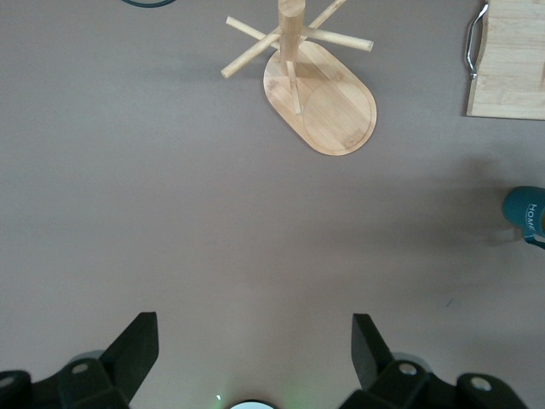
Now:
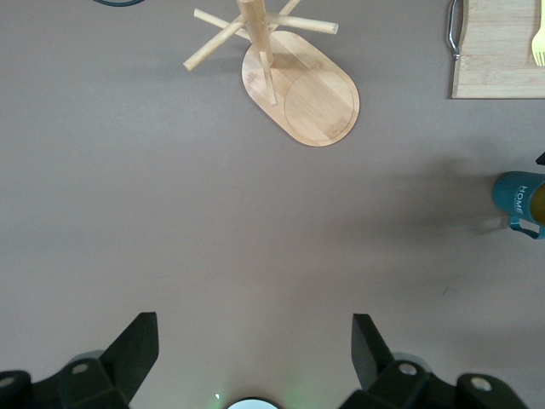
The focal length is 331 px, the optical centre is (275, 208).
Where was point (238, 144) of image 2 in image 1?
[254, 149]
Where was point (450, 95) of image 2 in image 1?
[464, 113]
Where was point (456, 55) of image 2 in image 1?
[473, 75]
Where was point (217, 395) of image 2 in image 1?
[218, 396]
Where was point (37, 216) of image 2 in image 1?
[50, 209]
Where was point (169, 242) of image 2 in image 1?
[180, 242]
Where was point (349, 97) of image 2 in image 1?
[367, 109]
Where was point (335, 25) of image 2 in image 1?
[371, 43]
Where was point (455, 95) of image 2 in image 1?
[469, 113]
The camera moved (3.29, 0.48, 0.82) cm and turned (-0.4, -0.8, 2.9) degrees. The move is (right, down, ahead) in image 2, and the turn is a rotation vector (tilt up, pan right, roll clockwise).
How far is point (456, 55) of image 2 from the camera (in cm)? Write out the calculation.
In image 1: (473, 75)
Lens distortion: small
Without the rotation = (473, 75) rotated by (0.4, 0.8, -2.9) degrees = (473, 61)
Disparity in x = 473 - 456 = 17 px
Pixels from centre = 473 - 275 = 198 px
Depth = (focal length · move right - pixels from centre · move ahead) / disparity = (331 · 3.29 - 198 · 0.82) / 17 = (1088.99 - 162.36) / 17 = 926.63 / 17 = 54.5 cm
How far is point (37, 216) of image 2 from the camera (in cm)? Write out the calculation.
In image 1: (50, 209)
Lens distortion: small
Without the rotation = (50, 209) rotated by (0.4, 0.8, -2.9) degrees = (57, 218)
Disparity in x = 57 - 37 = 20 px
Pixels from centre = 57 - 275 = -218 px
Depth = (focal length · move right - pixels from centre · move ahead) / disparity = (331 · 3.29 - (-218) · 0.82) / 20 = (1088.99 - (-178.76)) / 20 = 1267.75 / 20 = 63.4 cm
